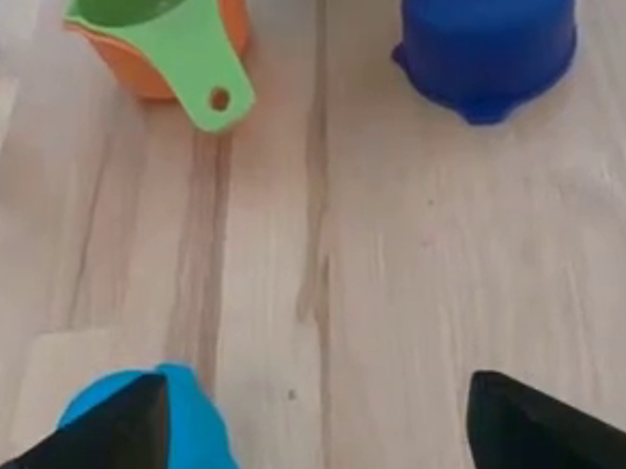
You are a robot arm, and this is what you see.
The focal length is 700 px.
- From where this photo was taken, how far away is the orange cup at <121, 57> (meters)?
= 0.339
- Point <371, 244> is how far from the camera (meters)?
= 0.291
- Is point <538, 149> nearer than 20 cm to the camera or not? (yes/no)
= no
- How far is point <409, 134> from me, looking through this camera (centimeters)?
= 31.5
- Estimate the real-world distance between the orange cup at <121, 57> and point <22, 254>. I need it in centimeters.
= 10.9
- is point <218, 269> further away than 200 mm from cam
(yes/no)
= yes
